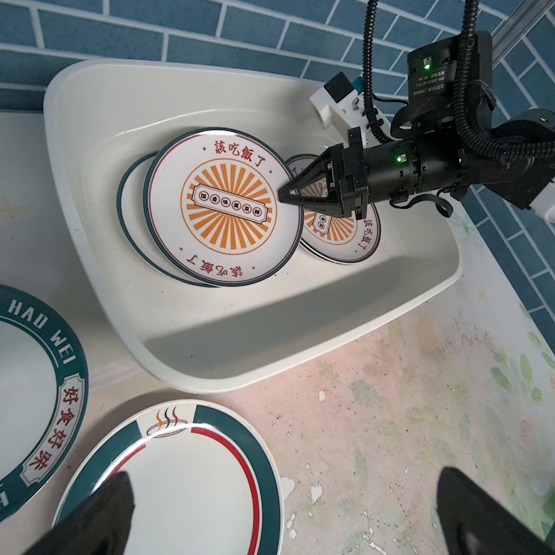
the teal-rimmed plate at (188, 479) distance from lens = 281mm
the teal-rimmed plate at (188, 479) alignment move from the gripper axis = left by 84mm, down by 171mm
